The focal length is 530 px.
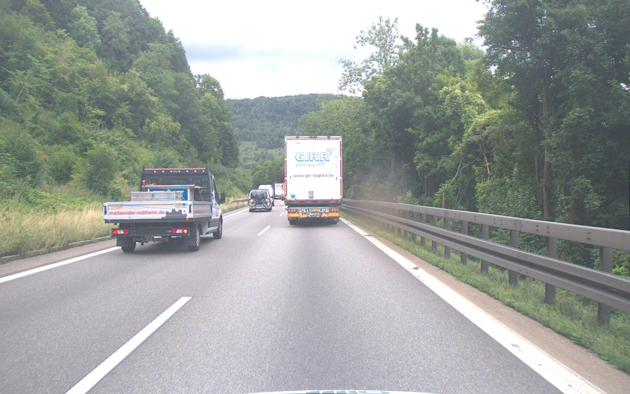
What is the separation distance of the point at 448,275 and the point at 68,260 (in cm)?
882

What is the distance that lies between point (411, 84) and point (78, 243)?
2442 cm

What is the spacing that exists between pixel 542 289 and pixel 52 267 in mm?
9742

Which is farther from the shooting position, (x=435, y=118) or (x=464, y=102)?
(x=435, y=118)

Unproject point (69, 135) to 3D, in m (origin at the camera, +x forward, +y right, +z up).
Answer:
(66.05, -31.25, 6.94)

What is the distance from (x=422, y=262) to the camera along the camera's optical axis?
11946mm

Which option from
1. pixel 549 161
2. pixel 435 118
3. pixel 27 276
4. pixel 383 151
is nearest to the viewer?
pixel 27 276

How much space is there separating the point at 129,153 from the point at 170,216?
2811 inches

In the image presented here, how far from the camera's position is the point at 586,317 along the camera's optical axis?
6.55 metres

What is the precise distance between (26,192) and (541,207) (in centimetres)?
2069

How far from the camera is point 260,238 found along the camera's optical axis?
18.8 meters

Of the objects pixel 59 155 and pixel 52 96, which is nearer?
pixel 59 155

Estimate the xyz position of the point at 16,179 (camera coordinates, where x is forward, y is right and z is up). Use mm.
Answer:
(21467, -12307, 540)

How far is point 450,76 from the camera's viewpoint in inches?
1343

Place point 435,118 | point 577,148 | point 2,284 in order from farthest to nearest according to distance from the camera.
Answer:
point 435,118
point 577,148
point 2,284

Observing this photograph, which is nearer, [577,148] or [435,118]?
[577,148]

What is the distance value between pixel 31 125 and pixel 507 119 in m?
61.0

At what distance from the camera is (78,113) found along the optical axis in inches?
2817

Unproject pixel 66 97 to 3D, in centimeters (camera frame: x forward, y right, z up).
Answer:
(7078, -3386, 1230)

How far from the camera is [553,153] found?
59.2 feet

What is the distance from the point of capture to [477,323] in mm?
6389

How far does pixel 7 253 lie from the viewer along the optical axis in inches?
476

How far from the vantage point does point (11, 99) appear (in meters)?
66.9
